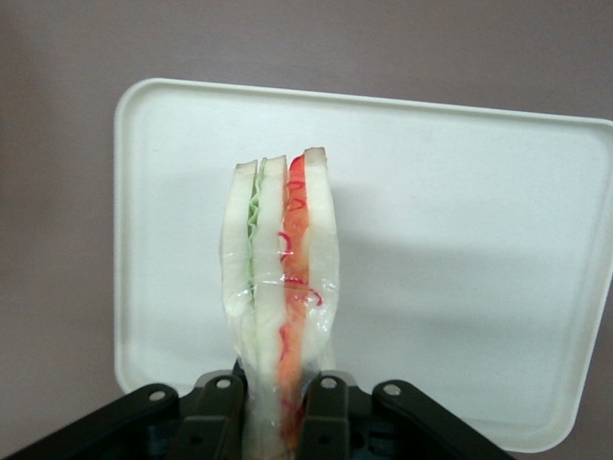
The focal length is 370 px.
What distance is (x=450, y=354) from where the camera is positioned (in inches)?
11.88

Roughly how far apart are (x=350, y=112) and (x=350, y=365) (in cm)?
20.1

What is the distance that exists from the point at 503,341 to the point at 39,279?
1.272 feet

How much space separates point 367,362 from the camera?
1.005 ft

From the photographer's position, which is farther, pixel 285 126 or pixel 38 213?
pixel 38 213

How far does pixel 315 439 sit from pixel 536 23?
0.991 feet

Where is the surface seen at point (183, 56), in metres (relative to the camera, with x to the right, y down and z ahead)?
(-0.093, -0.133, 0.274)

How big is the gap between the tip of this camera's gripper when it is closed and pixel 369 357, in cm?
16.2

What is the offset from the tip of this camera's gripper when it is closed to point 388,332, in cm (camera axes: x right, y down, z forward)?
(7.6, 2.6, 13.7)

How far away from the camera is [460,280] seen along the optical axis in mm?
291

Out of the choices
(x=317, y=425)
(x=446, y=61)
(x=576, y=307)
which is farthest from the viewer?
(x=576, y=307)

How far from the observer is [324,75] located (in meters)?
0.270

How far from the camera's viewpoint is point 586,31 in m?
0.255

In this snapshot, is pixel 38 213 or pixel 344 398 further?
pixel 38 213

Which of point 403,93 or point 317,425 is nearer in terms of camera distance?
point 317,425

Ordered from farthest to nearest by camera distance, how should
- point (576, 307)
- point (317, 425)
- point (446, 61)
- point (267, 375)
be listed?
point (576, 307) > point (446, 61) > point (267, 375) > point (317, 425)

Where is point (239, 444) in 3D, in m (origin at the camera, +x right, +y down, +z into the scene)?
(-0.021, 0.062, 0.110)

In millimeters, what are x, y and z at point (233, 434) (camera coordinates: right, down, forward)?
(-21, 54, 100)

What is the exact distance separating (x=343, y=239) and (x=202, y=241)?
4.40 inches

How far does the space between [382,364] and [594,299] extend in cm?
17.2

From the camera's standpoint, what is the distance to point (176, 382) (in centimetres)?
31.8

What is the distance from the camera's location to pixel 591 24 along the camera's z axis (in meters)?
0.255

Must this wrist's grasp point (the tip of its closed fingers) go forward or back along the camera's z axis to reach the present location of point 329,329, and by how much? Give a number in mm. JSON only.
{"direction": "back", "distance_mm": 35}

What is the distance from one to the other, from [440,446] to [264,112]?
24.3 cm

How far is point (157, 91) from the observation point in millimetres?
276

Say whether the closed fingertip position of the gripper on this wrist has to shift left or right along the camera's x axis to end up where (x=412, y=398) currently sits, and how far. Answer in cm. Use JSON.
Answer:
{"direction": "right", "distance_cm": 4.2}

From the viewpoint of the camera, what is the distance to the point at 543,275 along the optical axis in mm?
286
